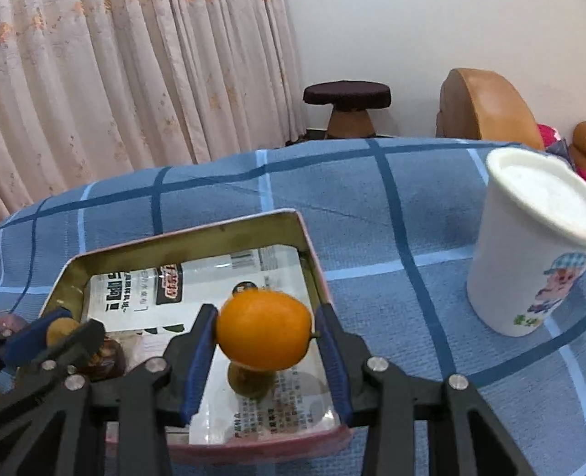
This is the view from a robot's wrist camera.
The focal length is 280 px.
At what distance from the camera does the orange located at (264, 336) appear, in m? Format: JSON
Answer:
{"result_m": 0.096}
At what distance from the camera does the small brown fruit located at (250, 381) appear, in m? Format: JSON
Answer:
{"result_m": 0.139}
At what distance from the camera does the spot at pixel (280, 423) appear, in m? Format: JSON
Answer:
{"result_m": 0.123}
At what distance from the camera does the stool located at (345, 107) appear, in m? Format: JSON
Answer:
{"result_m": 1.726}
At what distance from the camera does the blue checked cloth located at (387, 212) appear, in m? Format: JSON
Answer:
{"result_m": 0.218}
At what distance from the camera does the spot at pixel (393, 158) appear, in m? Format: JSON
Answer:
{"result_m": 0.228}
